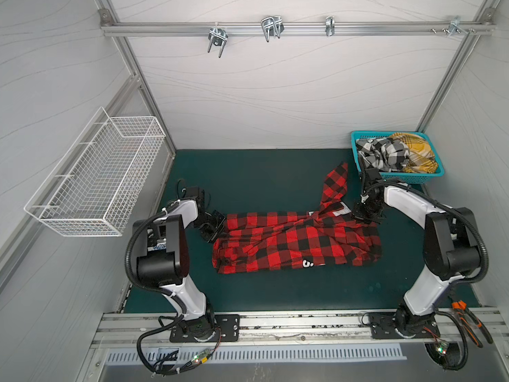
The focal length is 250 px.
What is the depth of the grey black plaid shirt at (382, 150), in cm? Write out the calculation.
Actual span ≈ 23.4 cm
Edges: (356, 143), (409, 157)
Span in pixels = √((409 - 356)² + (157 - 143)²) = 55 px
Distance from the camera = focal length × actual span / span in pixels = 250 × 23.4 / 55 = 106.4 cm
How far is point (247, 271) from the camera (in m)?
0.858
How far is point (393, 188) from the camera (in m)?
0.670
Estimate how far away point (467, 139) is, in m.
0.910
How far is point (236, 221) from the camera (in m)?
0.964
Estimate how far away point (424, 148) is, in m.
1.080
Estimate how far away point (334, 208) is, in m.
1.008
